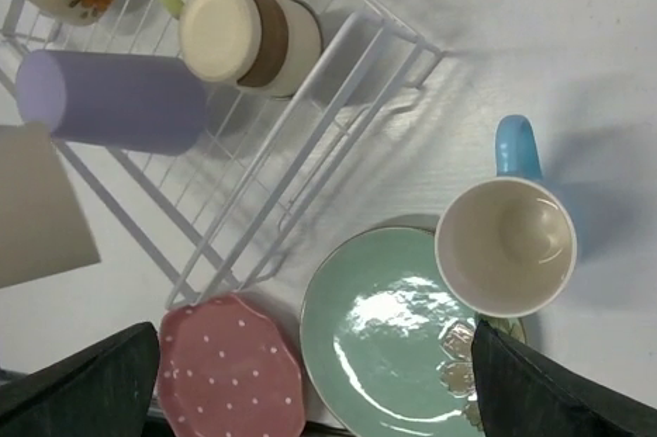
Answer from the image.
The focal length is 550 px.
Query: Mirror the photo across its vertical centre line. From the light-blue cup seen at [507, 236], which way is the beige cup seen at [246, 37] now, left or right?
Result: right
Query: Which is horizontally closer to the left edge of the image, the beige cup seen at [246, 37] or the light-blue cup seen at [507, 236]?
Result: the beige cup
